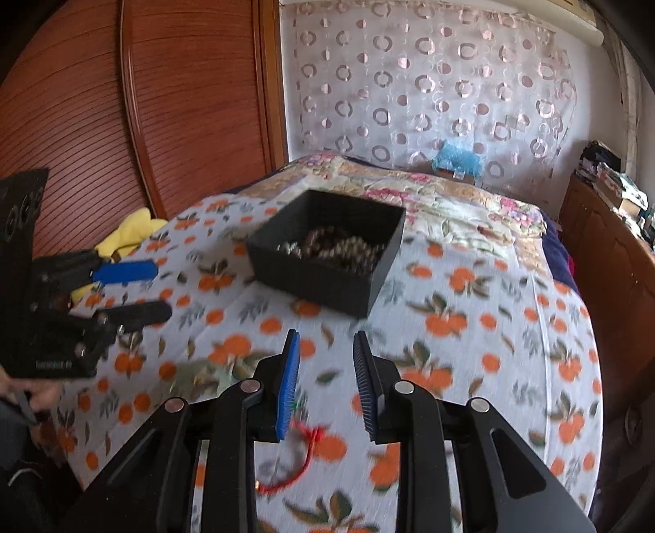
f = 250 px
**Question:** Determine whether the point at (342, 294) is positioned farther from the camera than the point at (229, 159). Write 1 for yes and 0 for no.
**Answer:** 0

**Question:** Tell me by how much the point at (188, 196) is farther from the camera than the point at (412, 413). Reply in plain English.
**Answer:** 33.0 in, approximately.

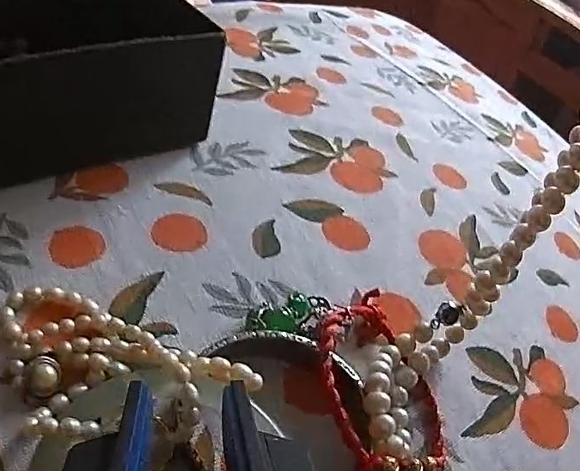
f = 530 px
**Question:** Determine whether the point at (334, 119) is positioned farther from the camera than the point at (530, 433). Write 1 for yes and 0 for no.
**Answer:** 1

